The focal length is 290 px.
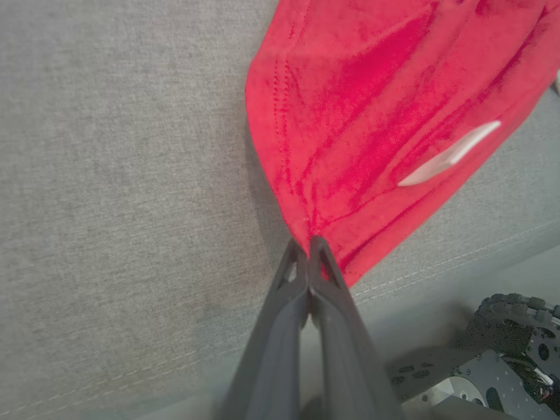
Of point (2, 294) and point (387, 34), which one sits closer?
point (2, 294)

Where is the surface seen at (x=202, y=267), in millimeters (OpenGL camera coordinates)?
(-36, -27, -139)

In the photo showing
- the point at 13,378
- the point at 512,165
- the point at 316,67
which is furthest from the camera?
the point at 512,165

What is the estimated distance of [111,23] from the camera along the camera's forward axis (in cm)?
14.9

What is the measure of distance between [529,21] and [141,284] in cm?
30.2

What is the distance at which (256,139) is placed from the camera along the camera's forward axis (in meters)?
0.15

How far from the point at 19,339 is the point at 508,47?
318 mm

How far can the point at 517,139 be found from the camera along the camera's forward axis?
0.654 ft

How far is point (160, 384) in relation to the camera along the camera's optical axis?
131mm

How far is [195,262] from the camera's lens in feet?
0.45

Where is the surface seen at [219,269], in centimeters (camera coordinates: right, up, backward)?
(-2.8, -2.9, -14.0)

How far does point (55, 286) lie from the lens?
0.12 m

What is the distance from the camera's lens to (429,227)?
0.569 feet

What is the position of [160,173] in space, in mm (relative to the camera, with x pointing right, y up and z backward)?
(-54, 17, -140)

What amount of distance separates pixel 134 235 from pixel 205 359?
0.07 m

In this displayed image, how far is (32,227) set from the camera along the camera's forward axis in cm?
12.6

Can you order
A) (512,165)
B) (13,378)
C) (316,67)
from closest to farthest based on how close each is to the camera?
(13,378), (316,67), (512,165)

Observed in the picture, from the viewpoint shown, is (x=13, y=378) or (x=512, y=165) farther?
(x=512, y=165)

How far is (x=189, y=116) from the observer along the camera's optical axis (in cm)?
14.8

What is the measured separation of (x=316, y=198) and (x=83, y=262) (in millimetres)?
107

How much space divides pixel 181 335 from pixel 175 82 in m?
0.12

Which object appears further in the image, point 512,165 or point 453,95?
point 512,165

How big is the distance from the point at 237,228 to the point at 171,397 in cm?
8.3
